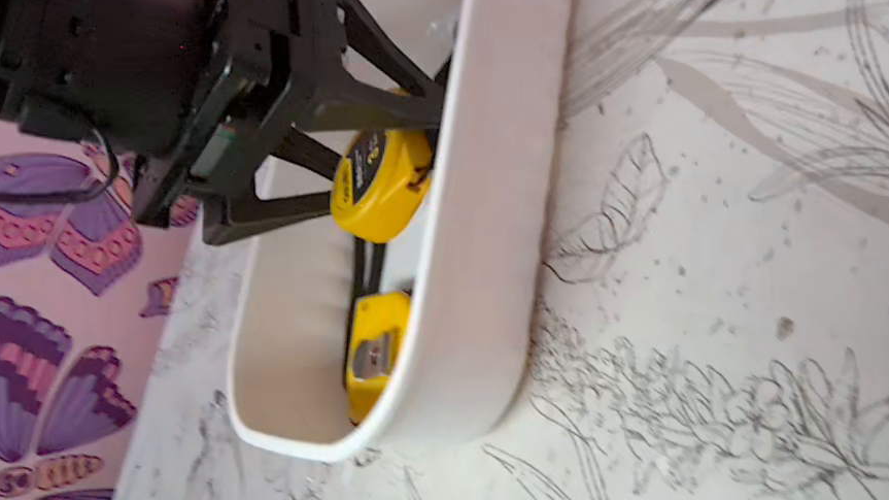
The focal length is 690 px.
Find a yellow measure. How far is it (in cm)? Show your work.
Position in the image: (389, 160)
Edges: (361, 237), (400, 130)
Span in the image = sqrt((400 - 361)^2 + (237 - 130)^2) = 114 px
Physical span: about 4.7 cm
Depth = focal length * physical span / span in the image = 690 * 4.7 / 114 = 28.4 cm
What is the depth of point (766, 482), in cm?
20.0
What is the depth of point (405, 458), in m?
0.329
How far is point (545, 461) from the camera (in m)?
0.264
